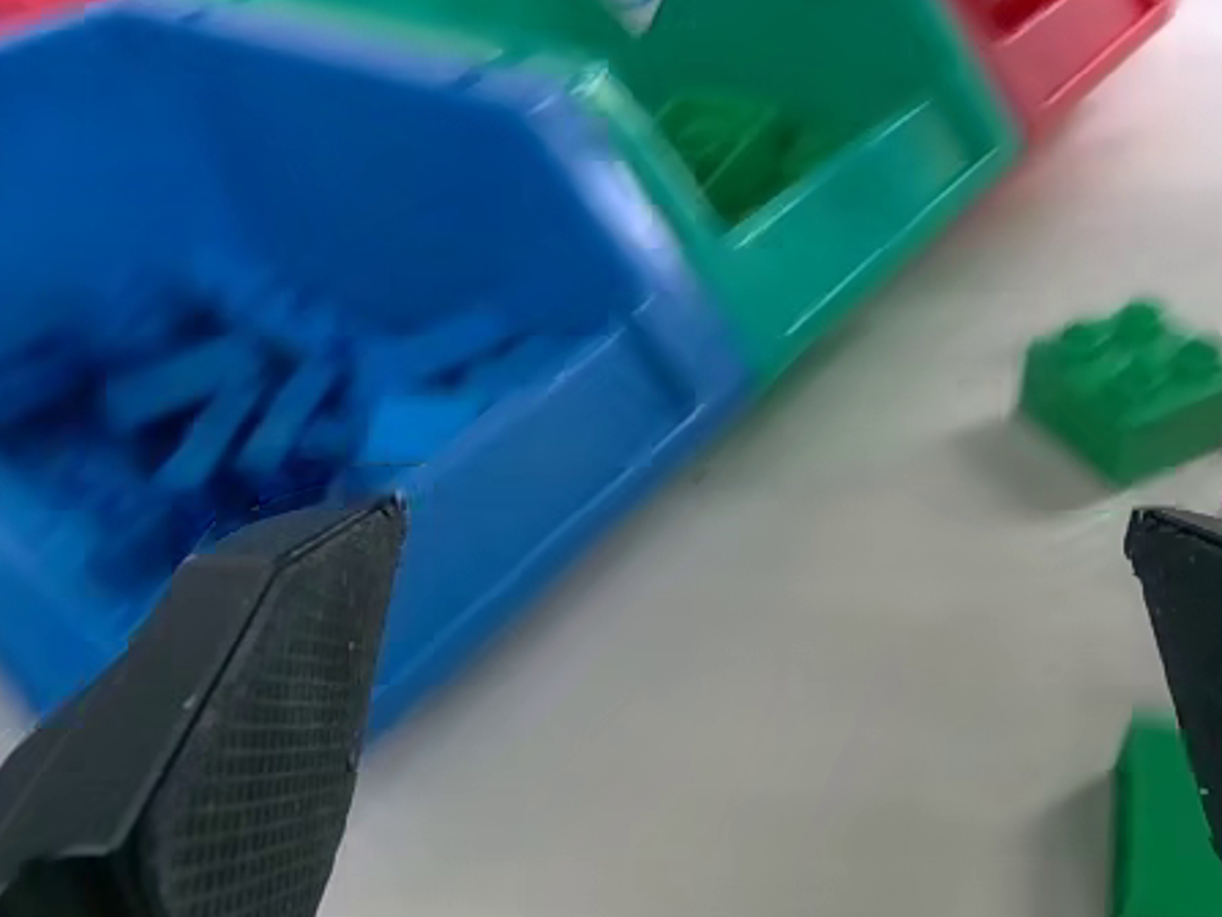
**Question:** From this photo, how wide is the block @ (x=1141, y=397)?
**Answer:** 4.1 centimetres

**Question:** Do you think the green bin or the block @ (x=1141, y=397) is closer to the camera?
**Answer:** the block

